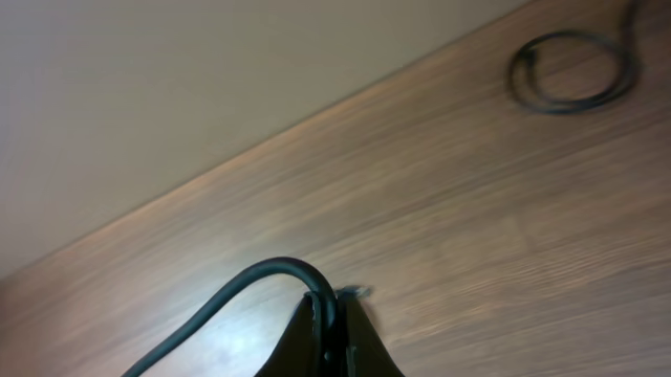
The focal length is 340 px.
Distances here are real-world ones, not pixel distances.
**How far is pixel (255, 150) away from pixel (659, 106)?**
approx. 22.6 inches

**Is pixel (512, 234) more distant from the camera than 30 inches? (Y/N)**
N

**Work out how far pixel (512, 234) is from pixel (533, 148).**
approx. 4.7 inches

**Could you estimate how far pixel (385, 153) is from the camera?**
approx. 20.4 inches

